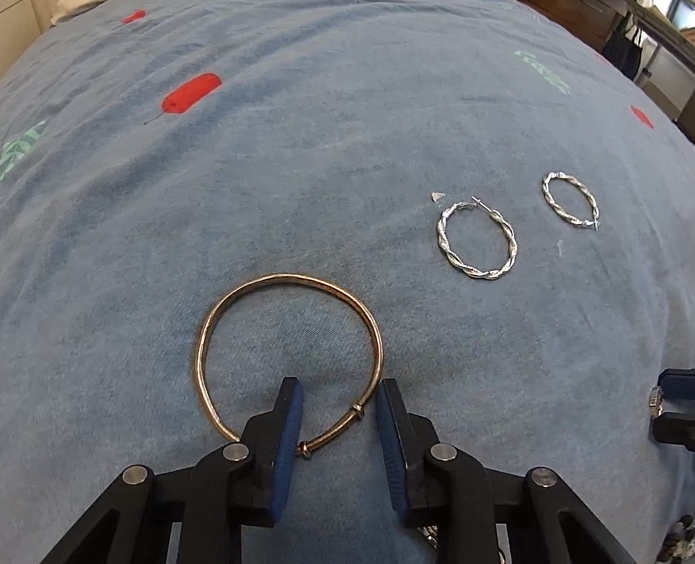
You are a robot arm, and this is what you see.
### If you measured straight from the point at (355, 301) to the point at (124, 158) with a ruler, what would you get (centimetres)?
15.1 cm

### Distance from camera: which is greater, the point at (426, 118) or the point at (355, 301)?
the point at (426, 118)

### Please compute the straight-line distance between the point at (333, 338) and the point at (587, 420). Report lengths in centimetres.
11.5 cm

### Taking 19 cm as the threshold, is the point at (587, 420) beyond it from the camera?
no

